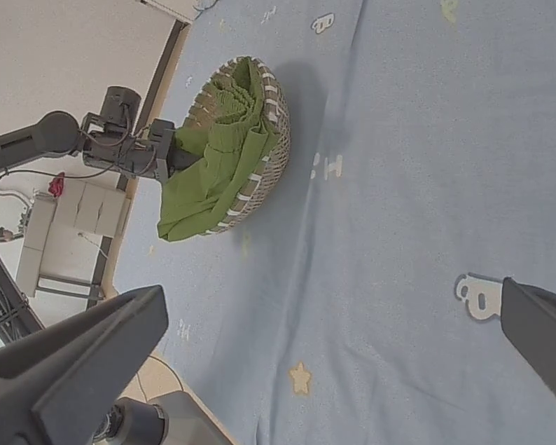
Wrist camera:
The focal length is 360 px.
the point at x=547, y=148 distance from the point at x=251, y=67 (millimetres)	393
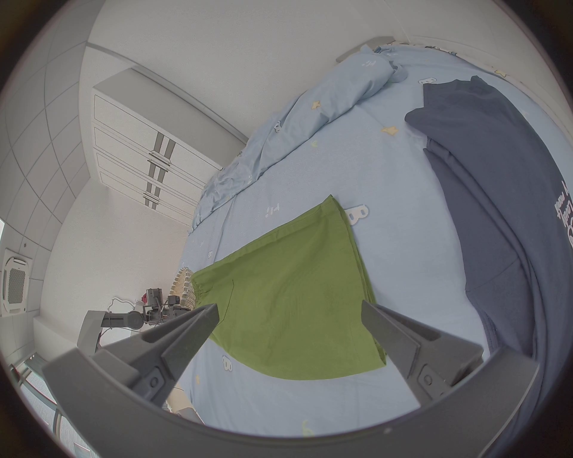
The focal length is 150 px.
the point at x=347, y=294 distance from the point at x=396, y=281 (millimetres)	64
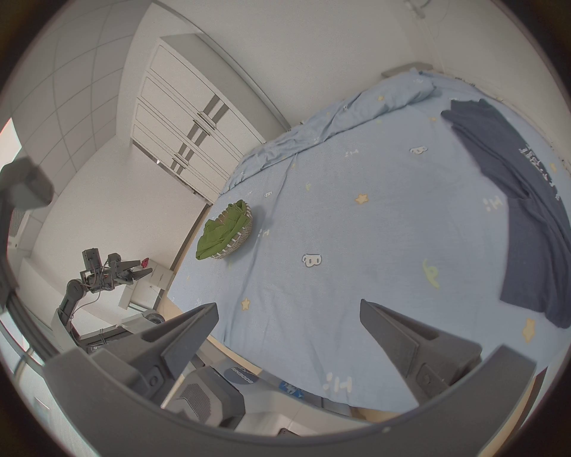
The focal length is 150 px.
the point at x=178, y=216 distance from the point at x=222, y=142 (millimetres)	2108
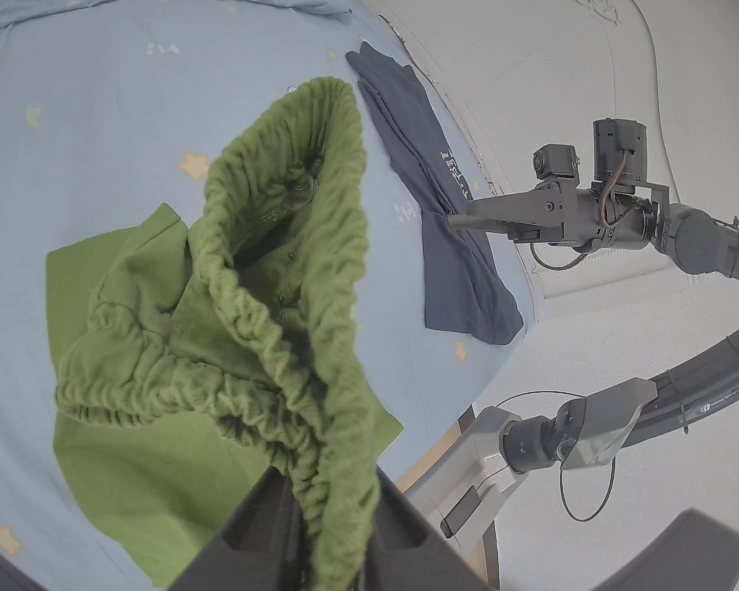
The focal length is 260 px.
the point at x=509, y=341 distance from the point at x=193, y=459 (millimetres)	545
